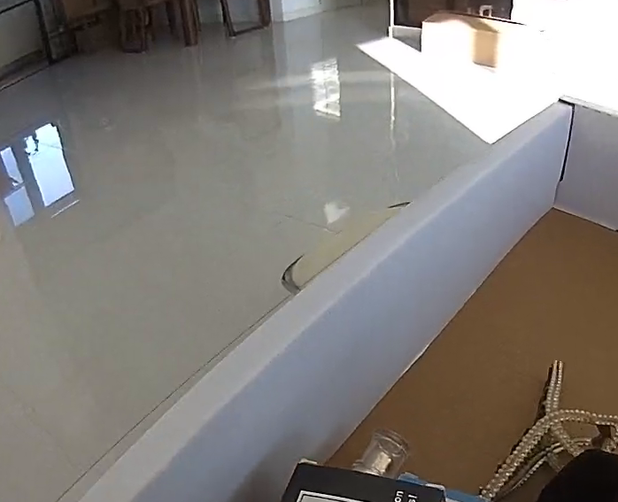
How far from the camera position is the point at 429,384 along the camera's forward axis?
28.7 centimetres

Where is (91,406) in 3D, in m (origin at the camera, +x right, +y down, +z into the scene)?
(-0.479, 0.308, 1.084)

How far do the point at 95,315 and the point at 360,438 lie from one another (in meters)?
1.231

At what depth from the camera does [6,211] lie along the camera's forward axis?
6.542ft

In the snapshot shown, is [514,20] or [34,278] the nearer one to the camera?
[34,278]

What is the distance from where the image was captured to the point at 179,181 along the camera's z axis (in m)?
1.927

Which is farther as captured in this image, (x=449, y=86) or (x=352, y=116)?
(x=449, y=86)

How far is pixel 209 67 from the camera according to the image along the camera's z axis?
3.287 m

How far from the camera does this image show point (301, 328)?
19.8 centimetres

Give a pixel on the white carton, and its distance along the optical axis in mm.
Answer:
(311,340), 204 mm

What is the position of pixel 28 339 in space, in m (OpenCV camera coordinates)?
(-0.742, 0.184, 1.295)

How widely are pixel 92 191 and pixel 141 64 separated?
215.7 cm

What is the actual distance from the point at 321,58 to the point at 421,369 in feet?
10.094

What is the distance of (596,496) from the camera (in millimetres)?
176

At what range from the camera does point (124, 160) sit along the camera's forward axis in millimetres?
2185

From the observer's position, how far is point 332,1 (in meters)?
4.438

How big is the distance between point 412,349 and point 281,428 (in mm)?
112

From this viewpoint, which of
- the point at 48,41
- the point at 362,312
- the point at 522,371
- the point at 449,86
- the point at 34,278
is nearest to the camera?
the point at 362,312

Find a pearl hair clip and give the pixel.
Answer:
(559, 437)
